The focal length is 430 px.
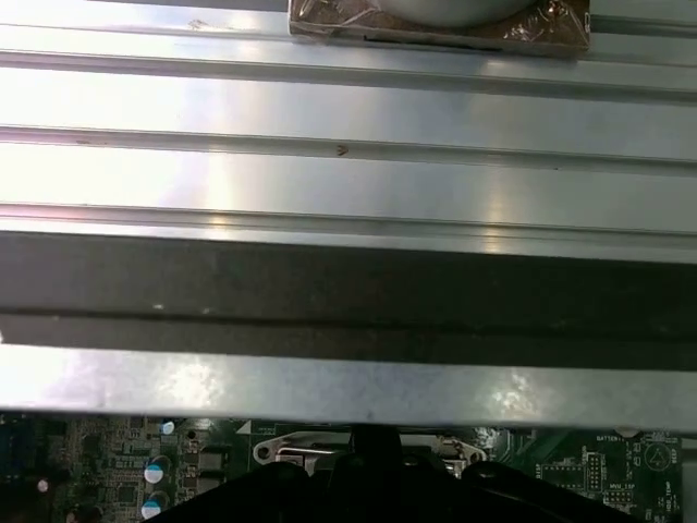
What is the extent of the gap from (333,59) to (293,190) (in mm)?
74

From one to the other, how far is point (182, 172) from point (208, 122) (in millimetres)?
30

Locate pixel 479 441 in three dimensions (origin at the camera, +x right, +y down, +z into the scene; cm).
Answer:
(6.0, 7.8, 19.2)

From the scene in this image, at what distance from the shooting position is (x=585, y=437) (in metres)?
0.19

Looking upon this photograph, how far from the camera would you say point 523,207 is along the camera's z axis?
0.23m

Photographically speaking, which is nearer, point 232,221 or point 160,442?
point 160,442

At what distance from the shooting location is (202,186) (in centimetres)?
22.2

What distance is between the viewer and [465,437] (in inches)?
7.55

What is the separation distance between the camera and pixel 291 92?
0.746 feet

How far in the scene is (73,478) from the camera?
184 mm

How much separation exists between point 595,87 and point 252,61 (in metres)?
0.19

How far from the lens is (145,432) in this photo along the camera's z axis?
0.19 meters

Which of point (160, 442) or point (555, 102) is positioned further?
point (555, 102)

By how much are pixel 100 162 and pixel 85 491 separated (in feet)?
0.51

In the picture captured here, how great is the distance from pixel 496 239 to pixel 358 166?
3.23 inches

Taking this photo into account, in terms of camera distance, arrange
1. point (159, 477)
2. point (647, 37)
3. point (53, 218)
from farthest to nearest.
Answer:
point (647, 37), point (53, 218), point (159, 477)

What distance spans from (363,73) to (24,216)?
0.19 meters

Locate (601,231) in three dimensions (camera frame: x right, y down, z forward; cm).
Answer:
(13.6, -1.9, 22.8)

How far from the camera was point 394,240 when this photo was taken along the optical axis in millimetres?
227

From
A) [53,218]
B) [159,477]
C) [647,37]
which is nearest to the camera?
[159,477]

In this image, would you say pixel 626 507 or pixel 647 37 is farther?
pixel 647 37

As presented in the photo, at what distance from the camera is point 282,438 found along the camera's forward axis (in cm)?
18.8

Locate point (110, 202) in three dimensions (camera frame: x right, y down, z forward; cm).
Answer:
(-11.9, -3.3, 21.7)
